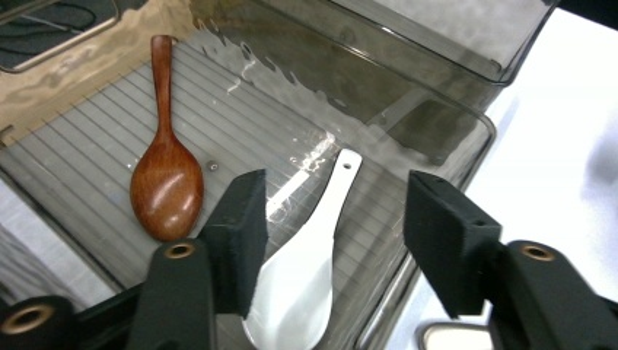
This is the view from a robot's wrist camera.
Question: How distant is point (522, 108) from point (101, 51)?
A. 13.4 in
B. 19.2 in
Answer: A

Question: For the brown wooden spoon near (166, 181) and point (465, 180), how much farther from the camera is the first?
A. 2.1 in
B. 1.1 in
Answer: A

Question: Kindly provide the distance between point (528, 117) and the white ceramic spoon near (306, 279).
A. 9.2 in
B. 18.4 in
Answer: A

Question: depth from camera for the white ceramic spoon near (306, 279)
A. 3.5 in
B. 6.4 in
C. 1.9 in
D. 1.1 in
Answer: B

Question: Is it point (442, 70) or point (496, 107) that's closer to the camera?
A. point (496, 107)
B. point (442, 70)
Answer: B

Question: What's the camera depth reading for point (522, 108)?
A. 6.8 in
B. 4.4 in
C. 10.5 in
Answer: C

